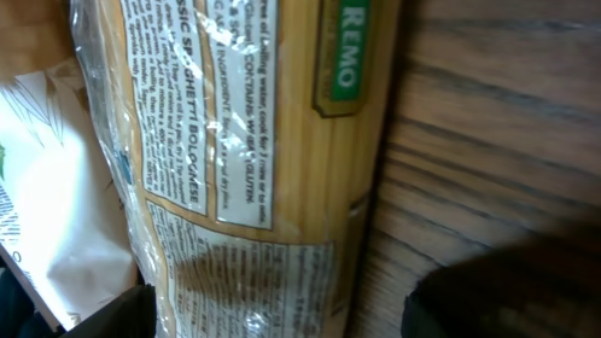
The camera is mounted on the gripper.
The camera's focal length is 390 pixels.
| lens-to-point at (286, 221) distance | 8 cm |
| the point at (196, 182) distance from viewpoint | 8 cm |
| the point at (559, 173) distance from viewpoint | 7 cm |
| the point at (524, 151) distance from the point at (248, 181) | 5 cm |
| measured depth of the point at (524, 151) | 7 cm |
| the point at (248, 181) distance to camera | 7 cm |
